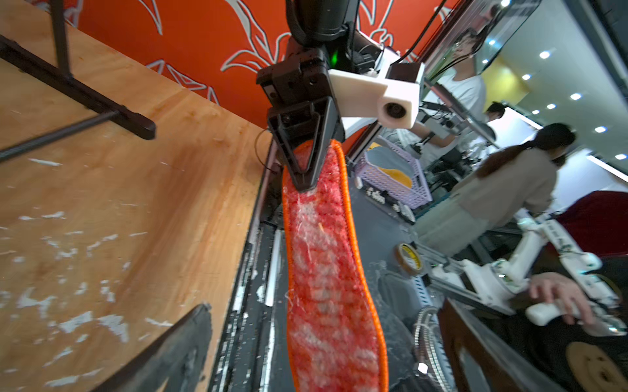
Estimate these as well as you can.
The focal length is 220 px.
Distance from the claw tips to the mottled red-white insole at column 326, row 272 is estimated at 0.074m.
